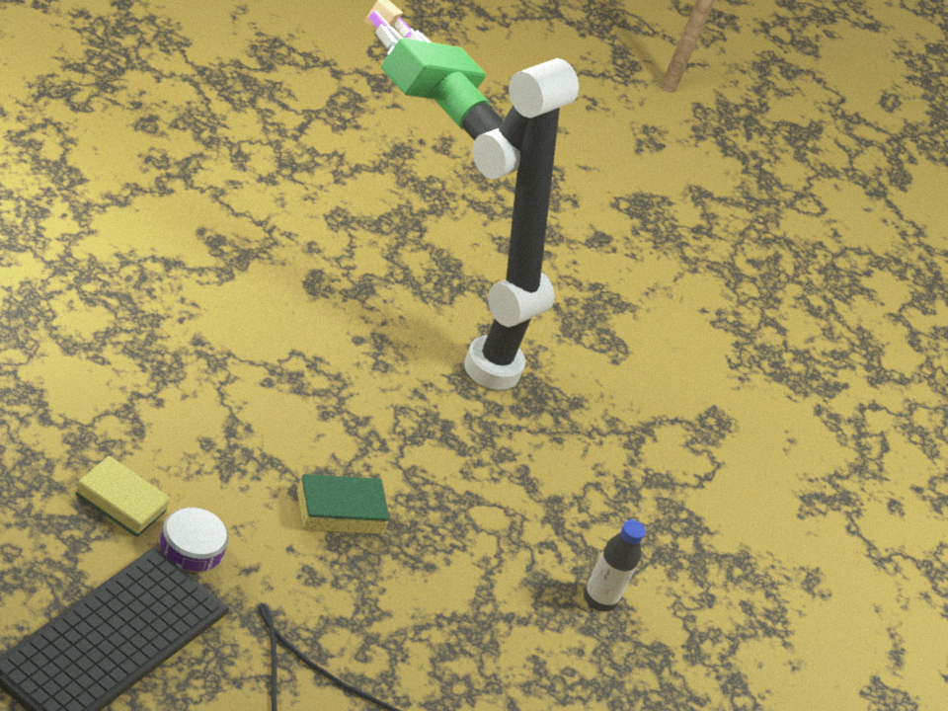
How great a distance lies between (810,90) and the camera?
439.1cm

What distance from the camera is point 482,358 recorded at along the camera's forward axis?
361.2 cm

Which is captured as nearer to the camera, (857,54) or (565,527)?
(565,527)

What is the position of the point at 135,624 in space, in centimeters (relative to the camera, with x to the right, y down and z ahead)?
(-41.5, 33.0, 311.7)

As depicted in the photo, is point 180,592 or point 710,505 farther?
point 710,505

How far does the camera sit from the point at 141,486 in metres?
3.267

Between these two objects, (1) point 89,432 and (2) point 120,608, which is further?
(1) point 89,432

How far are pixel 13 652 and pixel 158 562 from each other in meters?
0.241

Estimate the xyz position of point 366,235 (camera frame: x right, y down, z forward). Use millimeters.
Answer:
(-160, -179, 3786)

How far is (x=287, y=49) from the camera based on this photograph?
4053 mm

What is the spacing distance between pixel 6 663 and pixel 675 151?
1.600 metres

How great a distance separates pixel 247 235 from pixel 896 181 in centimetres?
118.9

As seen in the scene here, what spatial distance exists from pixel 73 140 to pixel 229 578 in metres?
0.839

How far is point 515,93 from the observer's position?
3377 mm

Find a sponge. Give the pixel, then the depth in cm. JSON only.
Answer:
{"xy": [122, 496], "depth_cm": 324.6}

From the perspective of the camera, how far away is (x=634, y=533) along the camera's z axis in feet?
10.808

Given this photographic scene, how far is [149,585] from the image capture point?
10.394ft

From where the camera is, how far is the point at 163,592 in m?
3.166
